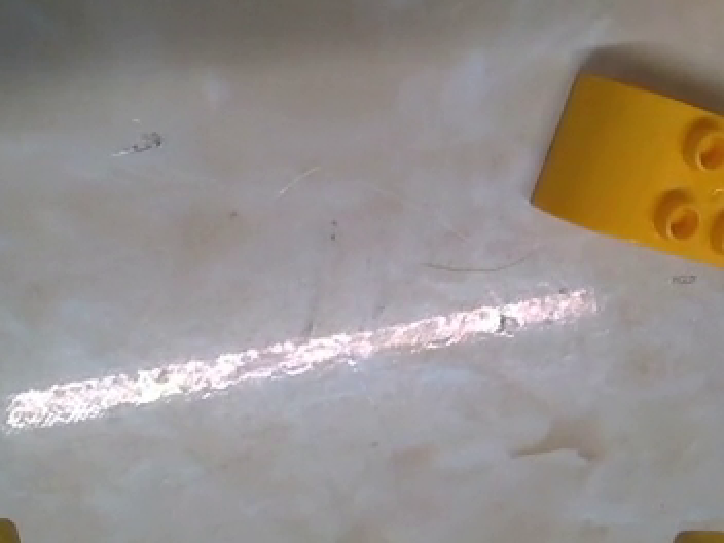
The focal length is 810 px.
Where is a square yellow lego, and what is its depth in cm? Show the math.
Position in the image: (648, 169)
Opposite edges: (647, 243), (697, 108)
Size in pixels = sqrt((697 - 647)^2 + (243 - 108)^2) = 144 px
True size: about 3.0 cm
Distance from the camera = focal length * true size / size in pixels = 810 * 3.0 / 144 = 16.9 cm
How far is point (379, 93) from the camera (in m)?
0.172
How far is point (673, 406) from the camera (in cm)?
21.9
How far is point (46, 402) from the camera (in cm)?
17.6
